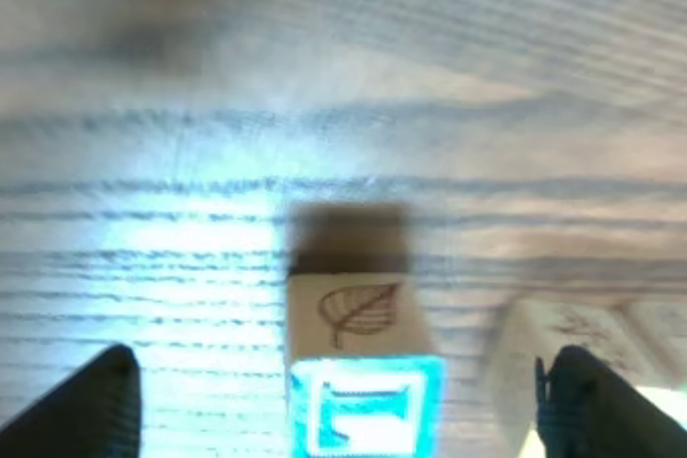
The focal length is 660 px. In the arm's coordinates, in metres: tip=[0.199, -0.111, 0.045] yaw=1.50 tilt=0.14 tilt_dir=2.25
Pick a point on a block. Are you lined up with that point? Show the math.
Block: pixel (364, 364)
Where the gripper would land: (304, 213)
Error right in the picture ≈ 0.010 m
Error up in the picture ≈ -0.018 m
Picture right, in the arm's axes = (cos(yaw), sin(yaw)) = (cos(1.50), sin(1.50)) = (0.071, 0.997)
Picture up, in the arm's axes = (-sin(yaw), cos(yaw)) = (-0.997, 0.071)
Move = error right × picture right + error up × picture up = 0.010 × (0.071, 0.997) + (-0.018) × (-0.997, 0.071) = (0.019, 0.009) m
Goal = tip + move = (0.199, -0.111) + (0.019, 0.009) = (0.218, -0.102) m
Distance to move = √(0.019² + 0.009²) = 0.021 m
Lined up (within 0.02 m)? 0.021 ≥ 0.02, so no
